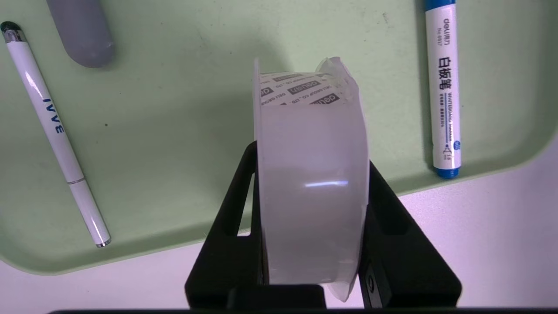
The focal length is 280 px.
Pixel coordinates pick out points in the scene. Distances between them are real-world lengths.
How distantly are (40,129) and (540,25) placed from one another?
326mm

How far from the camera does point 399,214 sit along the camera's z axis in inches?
3.35

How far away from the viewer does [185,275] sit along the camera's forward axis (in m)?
0.21

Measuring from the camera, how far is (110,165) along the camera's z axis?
0.18 metres

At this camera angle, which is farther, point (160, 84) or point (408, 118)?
point (408, 118)

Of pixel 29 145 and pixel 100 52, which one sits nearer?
pixel 100 52

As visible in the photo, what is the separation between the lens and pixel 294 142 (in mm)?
85

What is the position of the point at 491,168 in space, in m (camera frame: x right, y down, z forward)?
(0.157, 0.010, 0.204)

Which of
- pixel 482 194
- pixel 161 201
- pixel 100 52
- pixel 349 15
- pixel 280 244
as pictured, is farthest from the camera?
pixel 482 194

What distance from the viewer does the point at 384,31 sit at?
17.5 centimetres

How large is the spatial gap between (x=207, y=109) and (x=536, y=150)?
23.6cm

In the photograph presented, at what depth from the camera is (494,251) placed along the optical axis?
0.23 meters

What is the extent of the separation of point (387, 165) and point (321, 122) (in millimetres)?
132

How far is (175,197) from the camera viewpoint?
0.19 metres

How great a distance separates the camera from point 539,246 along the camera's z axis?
0.23 m

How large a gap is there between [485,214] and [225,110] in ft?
0.71

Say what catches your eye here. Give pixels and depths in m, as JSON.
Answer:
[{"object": "white translucent tape roll", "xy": [312, 182], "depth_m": 0.083}]

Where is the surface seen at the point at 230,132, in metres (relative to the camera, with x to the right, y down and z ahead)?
(-0.030, -0.014, 0.184)
